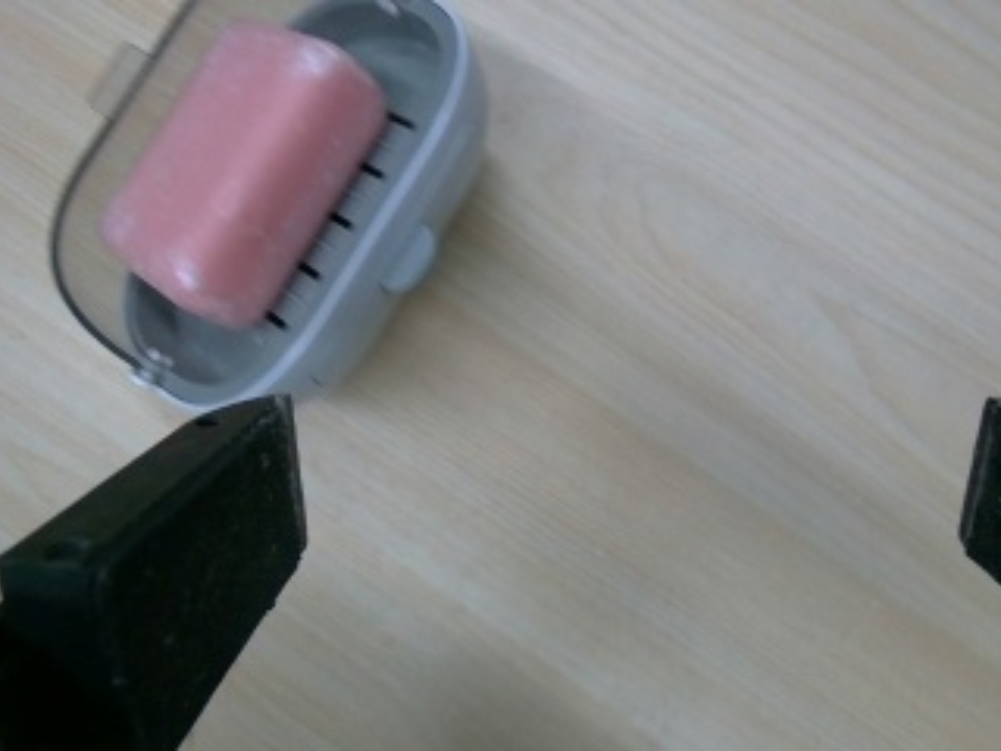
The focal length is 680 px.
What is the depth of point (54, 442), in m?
0.23
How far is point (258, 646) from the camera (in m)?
0.23
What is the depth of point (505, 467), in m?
0.23
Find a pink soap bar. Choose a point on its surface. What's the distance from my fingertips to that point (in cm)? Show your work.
Where the fingertips would meet: at (625, 414), depth ≈ 11.2 cm
Pink soap bar: at (214, 217), depth ≈ 17.2 cm
Ahead = object depth - fingertip depth = 17.2 - 11.2 = 6.0 cm
Right of the fingertips ≈ -10.0 cm
Down from the fingertips ≈ -4.7 cm
Total distance = √(ahead² + right² + down²) = √(6.0² + (-10.0)² + (-4.7)²) = 12.6 cm
